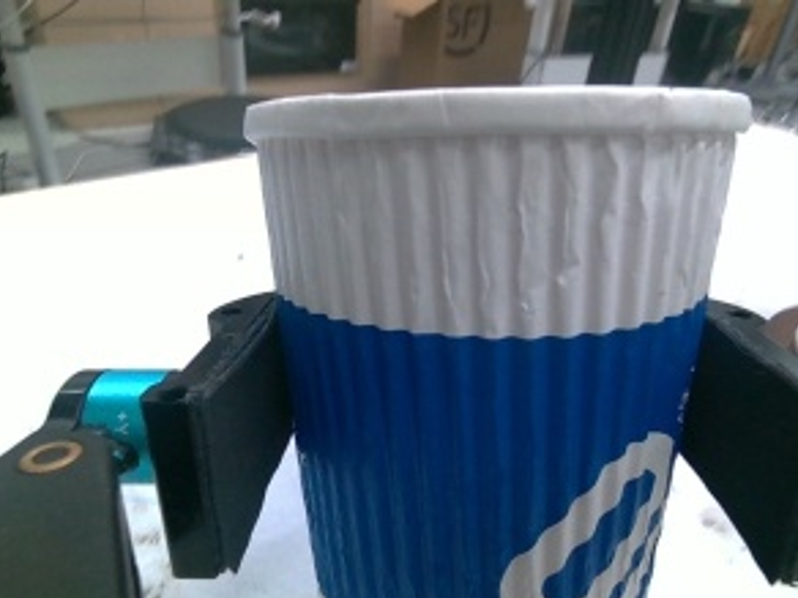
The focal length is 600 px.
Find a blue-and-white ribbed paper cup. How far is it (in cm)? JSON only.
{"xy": [487, 339], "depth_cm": 6.6}
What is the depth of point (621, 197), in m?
0.062
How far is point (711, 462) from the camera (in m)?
0.087
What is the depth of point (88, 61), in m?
1.518
